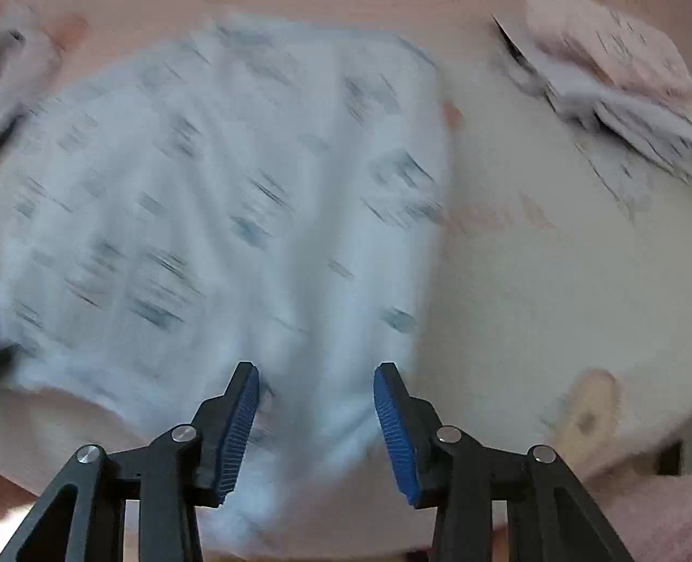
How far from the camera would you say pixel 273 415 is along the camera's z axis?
0.13m

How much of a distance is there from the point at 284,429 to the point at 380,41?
0.29 metres

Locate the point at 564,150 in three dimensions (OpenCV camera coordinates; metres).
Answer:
(0.163, -0.096, 0.192)

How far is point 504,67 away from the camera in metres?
0.23

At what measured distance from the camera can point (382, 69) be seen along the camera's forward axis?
0.699ft

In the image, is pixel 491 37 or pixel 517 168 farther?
pixel 491 37

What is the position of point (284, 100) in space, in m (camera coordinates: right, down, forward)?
(-0.039, -0.122, 0.197)

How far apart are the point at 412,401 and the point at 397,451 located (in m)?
0.02

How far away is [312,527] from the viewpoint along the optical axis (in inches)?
4.42

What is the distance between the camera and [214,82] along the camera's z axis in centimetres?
20.9

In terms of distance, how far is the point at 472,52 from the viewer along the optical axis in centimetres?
23.3

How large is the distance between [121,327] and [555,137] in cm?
30.6

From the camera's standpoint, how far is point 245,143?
0.18 meters

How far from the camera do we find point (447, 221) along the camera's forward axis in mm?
164

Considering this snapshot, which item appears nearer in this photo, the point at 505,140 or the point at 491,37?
the point at 505,140

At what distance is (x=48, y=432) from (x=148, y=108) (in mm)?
240

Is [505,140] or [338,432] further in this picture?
[505,140]

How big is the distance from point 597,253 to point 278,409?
202 millimetres

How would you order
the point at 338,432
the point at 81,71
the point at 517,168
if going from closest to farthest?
1. the point at 338,432
2. the point at 517,168
3. the point at 81,71

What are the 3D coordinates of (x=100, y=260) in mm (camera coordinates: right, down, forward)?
(-136, -13, 147)

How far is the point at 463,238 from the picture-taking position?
161 millimetres

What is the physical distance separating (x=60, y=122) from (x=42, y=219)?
0.456 feet

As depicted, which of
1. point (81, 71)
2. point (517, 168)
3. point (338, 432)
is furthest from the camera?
point (81, 71)
